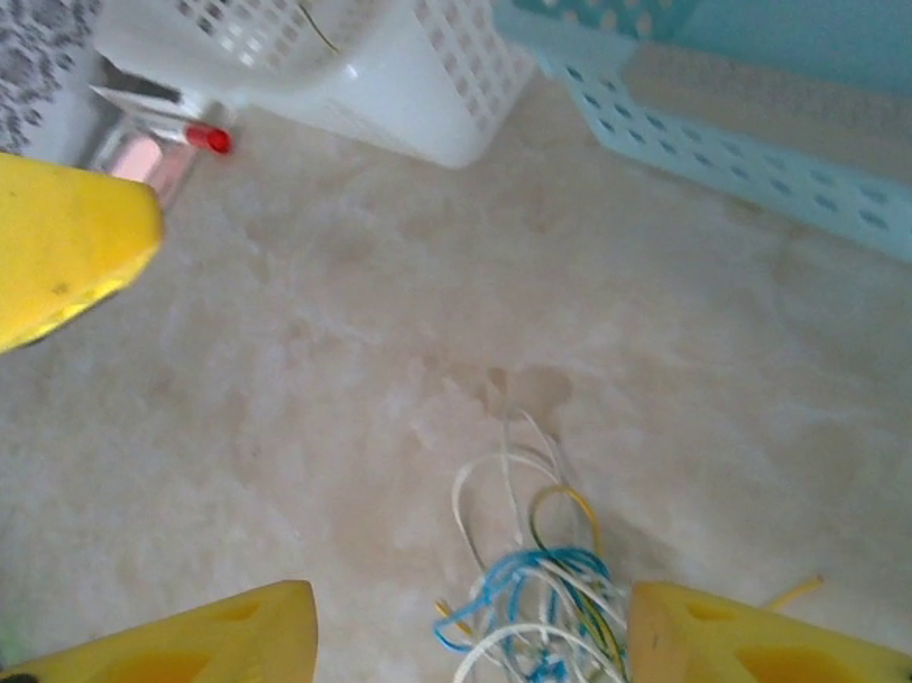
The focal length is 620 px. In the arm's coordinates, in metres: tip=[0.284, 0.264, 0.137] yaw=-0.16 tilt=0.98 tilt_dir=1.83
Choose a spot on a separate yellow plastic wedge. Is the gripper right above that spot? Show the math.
Separate yellow plastic wedge: at (49, 234)
Where the gripper would land: (677, 628)
Offset right in the picture ≈ -0.108 m
Offset up in the picture ≈ 0.092 m
Picture right, in the arm's axes = (cos(yaw), sin(yaw)) = (cos(-0.16), sin(-0.16)) = (0.987, -0.159)
Picture up, in the arm's axes = (-sin(yaw), cos(yaw)) = (0.159, 0.987)
Move = offset right × picture right + offset up × picture up = -0.108 × (0.987, -0.159) + 0.092 × (0.159, 0.987) = (-0.092, 0.108) m
New position = tip + move = (0.284, 0.264) + (-0.092, 0.108) = (0.192, 0.372) m
Distance to move = √((-0.092)² + 0.108²) = 0.142 m
Lined up (within 0.02 m)? 0.142 ≥ 0.02, so no
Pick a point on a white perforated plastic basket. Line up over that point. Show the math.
White perforated plastic basket: at (423, 78)
Where the gripper would land: (677, 628)
Offset right in the picture ≈ -0.049 m
Offset up in the picture ≈ 0.192 m
Picture right, in the arm's axes = (cos(yaw), sin(yaw)) = (cos(-0.16), sin(-0.16)) = (0.987, -0.159)
Picture up, in the arm's axes = (-sin(yaw), cos(yaw)) = (0.159, 0.987)
Move = offset right × picture right + offset up × picture up = -0.049 × (0.987, -0.159) + 0.192 × (0.159, 0.987) = (-0.018, 0.197) m
New position = tip + move = (0.284, 0.264) + (-0.018, 0.197) = (0.266, 0.461) m
Distance to move = √((-0.018)² + 0.197²) = 0.198 m
Lined up before the move (within 0.02 m)? 0.198 ≥ 0.02, so no
